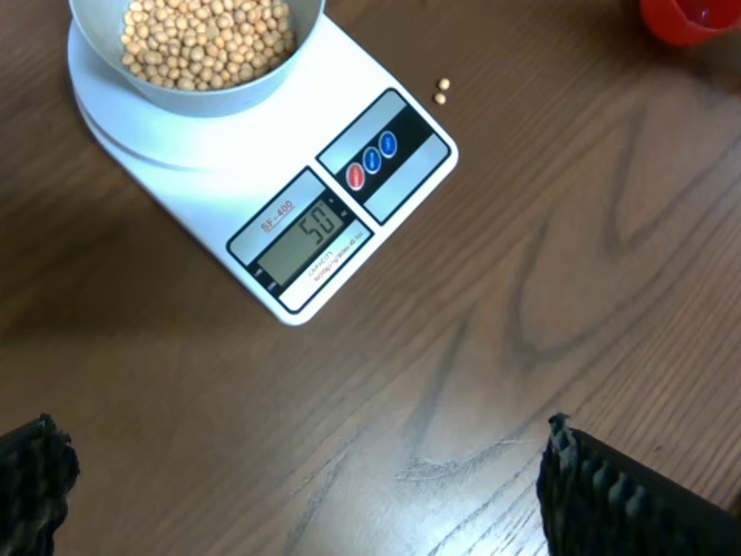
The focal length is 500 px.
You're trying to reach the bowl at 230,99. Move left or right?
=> Left
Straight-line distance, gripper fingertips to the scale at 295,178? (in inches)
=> 8.3in
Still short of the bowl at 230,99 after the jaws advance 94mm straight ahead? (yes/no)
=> Yes
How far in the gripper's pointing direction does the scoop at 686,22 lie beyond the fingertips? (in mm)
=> 295mm
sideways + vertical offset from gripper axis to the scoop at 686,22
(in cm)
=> Right: 24.5cm, then up: 8.0cm
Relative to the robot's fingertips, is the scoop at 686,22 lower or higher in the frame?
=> Higher
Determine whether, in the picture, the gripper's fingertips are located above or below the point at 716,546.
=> Above
